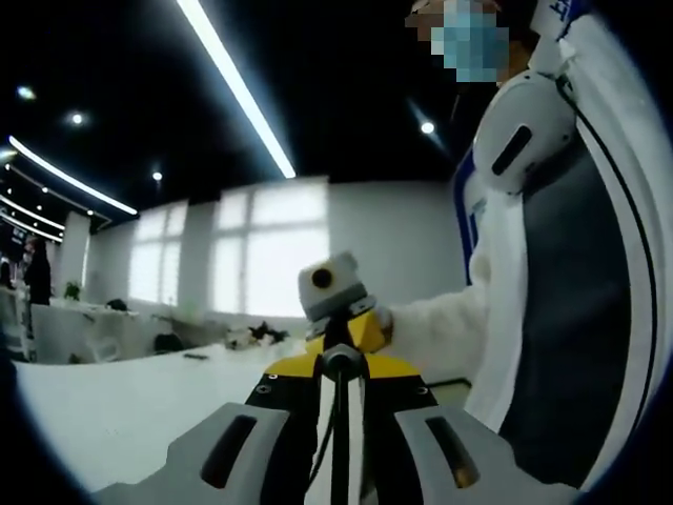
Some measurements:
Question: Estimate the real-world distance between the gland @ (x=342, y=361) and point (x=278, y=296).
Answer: 2.57 meters

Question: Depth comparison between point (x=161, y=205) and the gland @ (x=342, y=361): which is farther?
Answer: Point (x=161, y=205)

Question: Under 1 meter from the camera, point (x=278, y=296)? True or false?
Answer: False

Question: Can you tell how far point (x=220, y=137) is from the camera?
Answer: 2.26 meters

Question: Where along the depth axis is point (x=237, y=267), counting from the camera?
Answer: 2.65 meters

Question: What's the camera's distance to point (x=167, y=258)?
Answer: 2.78 meters

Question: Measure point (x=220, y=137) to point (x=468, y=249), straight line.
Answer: 3.31 meters

